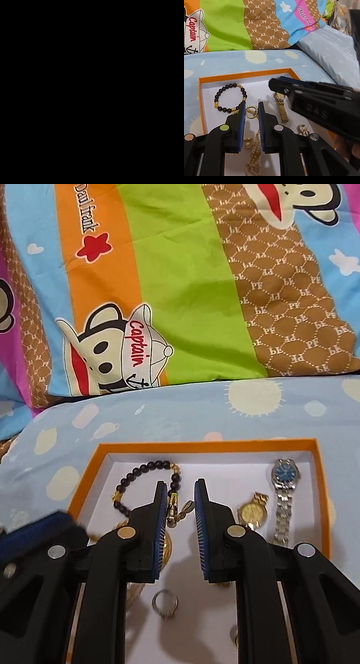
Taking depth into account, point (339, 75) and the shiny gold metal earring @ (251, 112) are 11.9 inches apart.
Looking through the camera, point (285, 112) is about 8.9 inches away.
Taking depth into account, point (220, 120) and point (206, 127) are 1.1 inches apart.
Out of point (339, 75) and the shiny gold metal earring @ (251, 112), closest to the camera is the shiny gold metal earring @ (251, 112).
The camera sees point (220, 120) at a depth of 6.9 inches.
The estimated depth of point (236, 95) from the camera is 8.5 inches.
